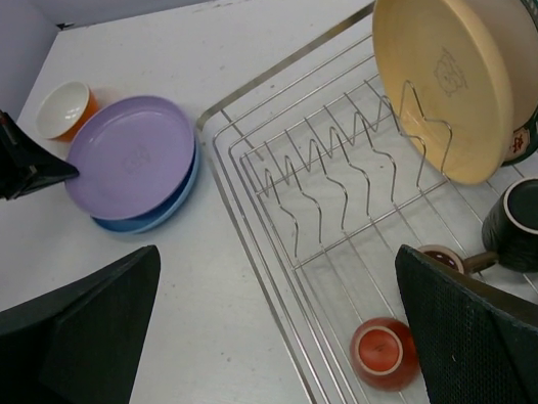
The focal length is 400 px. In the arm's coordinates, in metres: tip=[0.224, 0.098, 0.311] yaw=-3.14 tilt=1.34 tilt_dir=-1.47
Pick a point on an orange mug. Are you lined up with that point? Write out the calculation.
Orange mug: pixel (384, 351)
Where the gripper would land if lowered straight down: (376, 321)
Offset right in the image ~ 0.005 m
Offset up in the image ~ -0.024 m
Image right, in the arm's axes = (cos(yaw), sin(yaw)) = (cos(-3.14), sin(-3.14)) = (-1.000, -0.002)
Image up, in the arm's axes = (-sin(yaw), cos(yaw)) = (0.002, -1.000)
Move = offset right * image right + offset up * image up = 0.005 * (-1.000, -0.002) + (-0.024) * (0.002, -1.000) = (-0.005, 0.024) m
New position = tip + move = (0.224, 0.098) + (-0.005, 0.024) = (0.219, 0.122) m
Distance to move = sqrt((-0.005)**2 + 0.024**2) = 0.025 m
Lined up (within 0.02 m)? 0.025 >= 0.02, so no
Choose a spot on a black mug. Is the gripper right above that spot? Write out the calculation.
Black mug: pixel (532, 219)
Where the gripper would land if lowered straight down: (376, 321)
Offset right in the image ~ 0.128 m
Offset up in the image ~ 0.064 m
Image right, in the arm's axes = (cos(yaw), sin(yaw)) = (cos(-3.14), sin(-3.14)) = (-1.000, -0.002)
Image up, in the arm's axes = (-sin(yaw), cos(yaw)) = (0.002, -1.000)
Move = offset right * image right + offset up * image up = 0.128 * (-1.000, -0.002) + 0.064 * (0.002, -1.000) = (-0.128, -0.064) m
New position = tip + move = (0.224, 0.098) + (-0.128, -0.064) = (0.096, 0.034) m
Distance to move = sqrt((-0.128)**2 + (-0.064)**2) = 0.143 m
Lined up (within 0.02 m)? 0.143 >= 0.02, so no
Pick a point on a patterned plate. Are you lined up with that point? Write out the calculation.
Patterned plate: pixel (534, 39)
Where the gripper would land if lowered straight down: (376, 321)
Offset right in the image ~ 0.151 m
Offset up in the image ~ 0.187 m
Image right, in the arm's axes = (cos(yaw), sin(yaw)) = (cos(-3.14), sin(-3.14)) = (-1.000, -0.002)
Image up, in the arm's axes = (-sin(yaw), cos(yaw)) = (0.002, -1.000)
Move = offset right * image right + offset up * image up = 0.151 * (-1.000, -0.002) + 0.187 * (0.002, -1.000) = (-0.151, -0.187) m
New position = tip + move = (0.224, 0.098) + (-0.151, -0.187) = (0.073, -0.089) m
Distance to move = sqrt((-0.151)**2 + (-0.187)**2) = 0.240 m
Lined up (within 0.02 m)? 0.240 >= 0.02, so no
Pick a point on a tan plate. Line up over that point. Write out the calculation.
Tan plate: pixel (444, 74)
Where the gripper would land if lowered straight down: (376, 321)
Offset right in the image ~ 0.090 m
Offset up in the image ~ 0.213 m
Image right, in the arm's axes = (cos(yaw), sin(yaw)) = (cos(-3.14), sin(-3.14)) = (-1.000, -0.002)
Image up, in the arm's axes = (-sin(yaw), cos(yaw)) = (0.002, -1.000)
Move = offset right * image right + offset up * image up = 0.090 * (-1.000, -0.002) + 0.213 * (0.002, -1.000) = (-0.090, -0.213) m
New position = tip + move = (0.224, 0.098) + (-0.090, -0.213) = (0.134, -0.115) m
Distance to move = sqrt((-0.090)**2 + (-0.213)**2) = 0.231 m
Lined up to begin with (within 0.02 m)? 0.231 >= 0.02, so no
